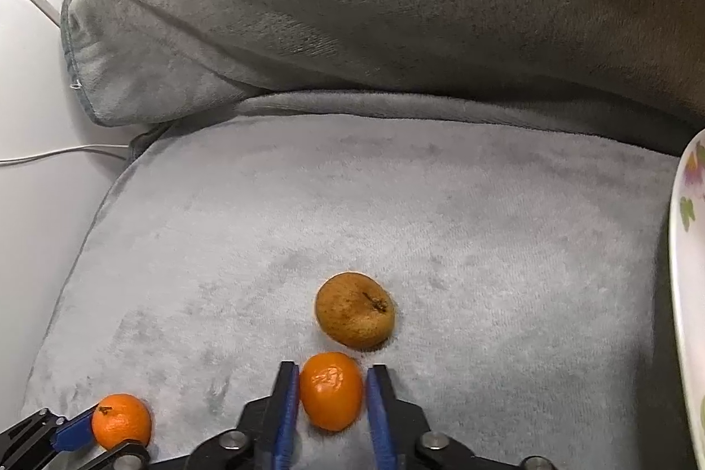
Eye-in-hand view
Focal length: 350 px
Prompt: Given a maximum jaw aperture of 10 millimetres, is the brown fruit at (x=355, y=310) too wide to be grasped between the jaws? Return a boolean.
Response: True

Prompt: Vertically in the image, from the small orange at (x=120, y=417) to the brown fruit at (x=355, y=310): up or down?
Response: up

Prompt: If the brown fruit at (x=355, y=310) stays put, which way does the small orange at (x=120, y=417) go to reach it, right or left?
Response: right

